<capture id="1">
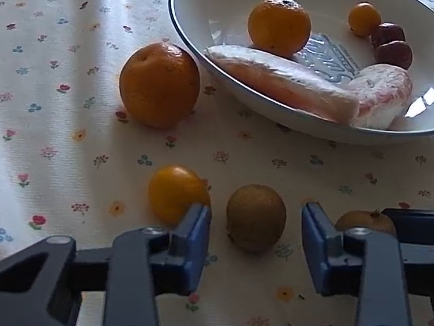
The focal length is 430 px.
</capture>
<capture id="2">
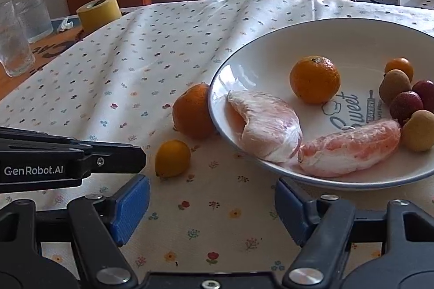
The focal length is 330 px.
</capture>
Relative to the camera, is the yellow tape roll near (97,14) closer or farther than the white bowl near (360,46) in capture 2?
Farther
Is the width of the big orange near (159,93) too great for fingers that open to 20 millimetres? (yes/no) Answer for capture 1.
Yes
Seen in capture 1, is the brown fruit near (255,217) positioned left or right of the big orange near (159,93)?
Right
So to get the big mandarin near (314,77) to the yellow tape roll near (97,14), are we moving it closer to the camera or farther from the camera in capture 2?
Farther
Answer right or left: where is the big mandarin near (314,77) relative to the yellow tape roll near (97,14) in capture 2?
Right
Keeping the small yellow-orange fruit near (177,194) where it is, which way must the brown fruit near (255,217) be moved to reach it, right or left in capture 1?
Left
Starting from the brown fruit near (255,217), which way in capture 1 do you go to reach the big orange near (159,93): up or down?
Up
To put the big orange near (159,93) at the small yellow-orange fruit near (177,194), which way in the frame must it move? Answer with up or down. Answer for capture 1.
Down
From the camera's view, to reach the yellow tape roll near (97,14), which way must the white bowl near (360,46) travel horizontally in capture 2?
Left
